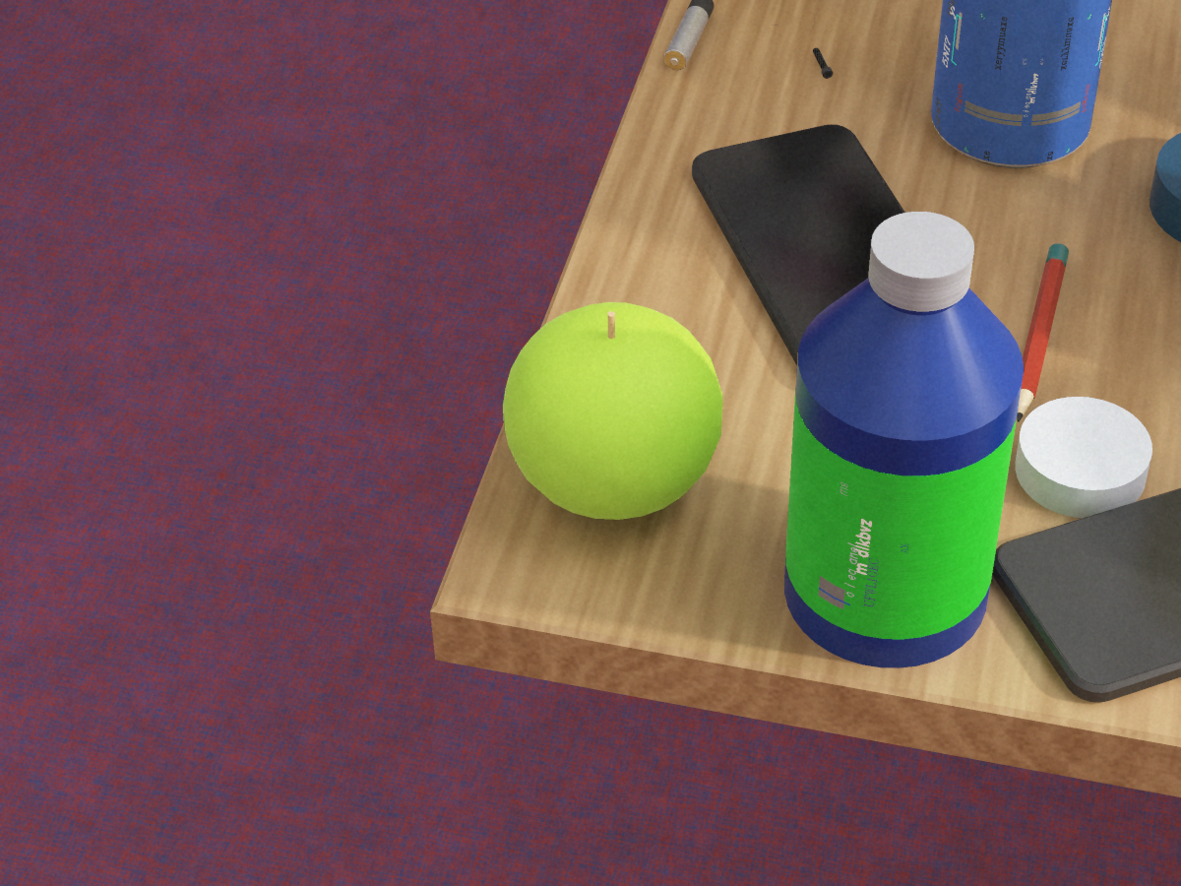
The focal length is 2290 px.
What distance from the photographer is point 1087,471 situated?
79.9 cm

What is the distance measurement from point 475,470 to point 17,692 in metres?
0.381

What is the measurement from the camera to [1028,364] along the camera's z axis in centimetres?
84.8

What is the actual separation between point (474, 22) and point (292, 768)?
875 mm

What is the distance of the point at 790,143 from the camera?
0.941 m

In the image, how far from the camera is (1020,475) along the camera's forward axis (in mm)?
814

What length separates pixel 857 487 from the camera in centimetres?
70.3

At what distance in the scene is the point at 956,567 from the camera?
0.729 meters

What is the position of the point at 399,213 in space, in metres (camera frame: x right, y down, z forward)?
(-0.165, -0.199, 1.983)

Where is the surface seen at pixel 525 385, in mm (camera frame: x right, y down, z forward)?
(-22, -19, 774)

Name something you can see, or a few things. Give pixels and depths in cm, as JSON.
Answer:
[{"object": "bolt", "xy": [823, 64], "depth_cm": 98.6}, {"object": "cap", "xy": [1083, 456], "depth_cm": 80.4}]

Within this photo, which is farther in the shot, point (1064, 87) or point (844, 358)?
point (1064, 87)

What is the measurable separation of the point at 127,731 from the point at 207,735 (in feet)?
0.185

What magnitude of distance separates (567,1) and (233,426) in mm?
626

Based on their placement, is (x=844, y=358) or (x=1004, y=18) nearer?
(x=844, y=358)

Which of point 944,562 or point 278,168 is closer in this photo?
point 944,562

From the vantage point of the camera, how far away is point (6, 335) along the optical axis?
6.180ft

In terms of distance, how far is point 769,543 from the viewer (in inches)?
31.42
